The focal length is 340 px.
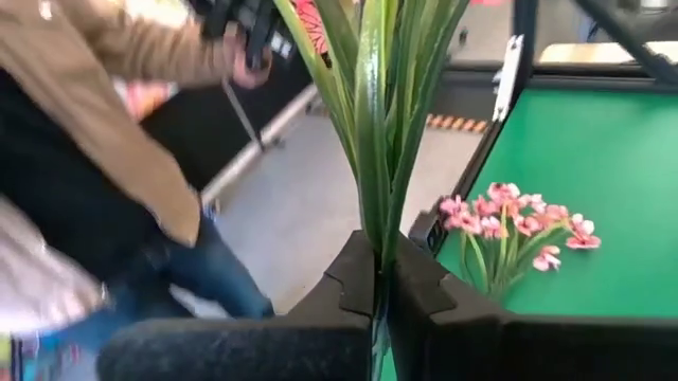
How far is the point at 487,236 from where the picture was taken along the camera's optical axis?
1.442 ft

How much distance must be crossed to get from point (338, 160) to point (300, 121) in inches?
25.52

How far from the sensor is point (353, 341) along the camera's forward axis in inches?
1.34

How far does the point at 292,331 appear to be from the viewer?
0.113 feet

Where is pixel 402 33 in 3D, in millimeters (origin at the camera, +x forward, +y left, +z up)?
(87, -16, 39)

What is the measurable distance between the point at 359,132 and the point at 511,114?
2.104ft

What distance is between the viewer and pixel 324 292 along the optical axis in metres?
0.066

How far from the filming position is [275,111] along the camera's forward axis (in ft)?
8.345

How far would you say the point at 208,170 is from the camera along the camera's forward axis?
2.115 m

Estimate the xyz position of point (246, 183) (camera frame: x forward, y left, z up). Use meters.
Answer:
(2.187, 0.582, 0.028)

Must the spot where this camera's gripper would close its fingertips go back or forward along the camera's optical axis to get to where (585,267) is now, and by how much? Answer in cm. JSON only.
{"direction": "forward", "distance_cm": 29.3}

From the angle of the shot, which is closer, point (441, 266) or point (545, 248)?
point (441, 266)

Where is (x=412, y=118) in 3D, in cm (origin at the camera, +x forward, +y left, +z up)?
(9.2, -2.0, 1.9)

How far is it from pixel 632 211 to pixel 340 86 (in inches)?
20.05

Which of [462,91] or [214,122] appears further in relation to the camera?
[214,122]

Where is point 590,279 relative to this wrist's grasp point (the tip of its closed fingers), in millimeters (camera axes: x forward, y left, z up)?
(281, -280, -87)

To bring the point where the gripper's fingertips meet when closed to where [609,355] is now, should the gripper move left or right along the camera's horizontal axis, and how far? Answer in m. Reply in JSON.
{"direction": "right", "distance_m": 0.018}

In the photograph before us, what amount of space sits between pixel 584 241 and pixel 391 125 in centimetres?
43.9

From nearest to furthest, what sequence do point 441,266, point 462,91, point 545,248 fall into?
point 441,266, point 545,248, point 462,91

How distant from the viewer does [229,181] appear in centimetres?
224.8

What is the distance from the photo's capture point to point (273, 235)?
179.1cm

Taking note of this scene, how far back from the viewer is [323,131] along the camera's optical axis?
2.361 m

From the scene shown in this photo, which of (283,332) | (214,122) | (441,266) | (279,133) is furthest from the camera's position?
(279,133)

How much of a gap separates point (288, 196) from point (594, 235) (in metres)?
1.669

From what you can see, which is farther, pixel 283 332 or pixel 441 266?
pixel 441 266

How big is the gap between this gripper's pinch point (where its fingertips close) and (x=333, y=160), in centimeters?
199.8

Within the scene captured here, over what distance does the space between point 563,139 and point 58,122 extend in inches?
29.44
